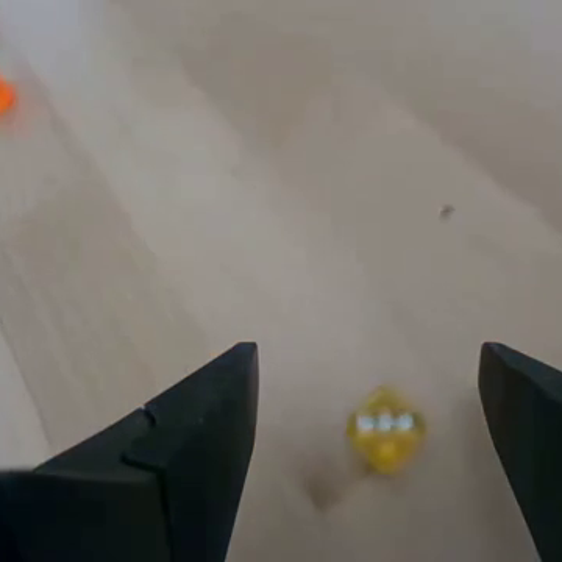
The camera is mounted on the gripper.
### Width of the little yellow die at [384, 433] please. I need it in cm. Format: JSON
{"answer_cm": 1.7}

